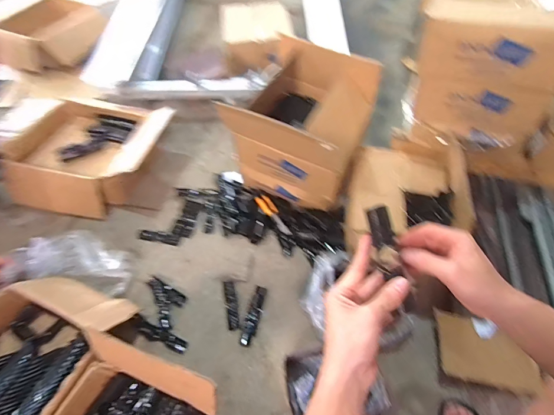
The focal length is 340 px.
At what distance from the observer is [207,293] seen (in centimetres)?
93.5

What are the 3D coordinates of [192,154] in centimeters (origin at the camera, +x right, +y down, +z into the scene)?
(-29.2, -18.5, 122.8)

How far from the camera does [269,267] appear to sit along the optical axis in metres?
0.96

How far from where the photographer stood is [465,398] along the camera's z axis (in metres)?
0.74

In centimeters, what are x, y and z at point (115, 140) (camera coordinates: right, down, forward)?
(-51.4, -21.8, 115.6)

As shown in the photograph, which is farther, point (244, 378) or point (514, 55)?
point (244, 378)

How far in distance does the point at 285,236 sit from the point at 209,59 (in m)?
0.78

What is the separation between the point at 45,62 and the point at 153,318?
1.23 metres

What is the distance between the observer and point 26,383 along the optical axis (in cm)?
77.9

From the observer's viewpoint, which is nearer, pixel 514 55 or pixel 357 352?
pixel 357 352

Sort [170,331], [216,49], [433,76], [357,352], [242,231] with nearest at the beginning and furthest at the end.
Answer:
[357,352] → [433,76] → [170,331] → [242,231] → [216,49]

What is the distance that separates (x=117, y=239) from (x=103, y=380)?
40.7 centimetres

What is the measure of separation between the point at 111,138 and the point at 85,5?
37.25 inches

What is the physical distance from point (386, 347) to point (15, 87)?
1690 millimetres

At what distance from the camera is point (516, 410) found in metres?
0.73

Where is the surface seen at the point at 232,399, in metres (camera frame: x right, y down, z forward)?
(-0.098, 0.438, 0.789)

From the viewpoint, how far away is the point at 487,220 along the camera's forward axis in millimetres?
1001

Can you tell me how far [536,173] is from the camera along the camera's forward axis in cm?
95.9

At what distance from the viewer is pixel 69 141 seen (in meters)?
1.17

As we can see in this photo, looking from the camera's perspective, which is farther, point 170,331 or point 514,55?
point 170,331

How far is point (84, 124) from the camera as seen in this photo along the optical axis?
47.72 inches

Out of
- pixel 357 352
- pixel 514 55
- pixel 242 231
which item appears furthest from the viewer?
pixel 242 231
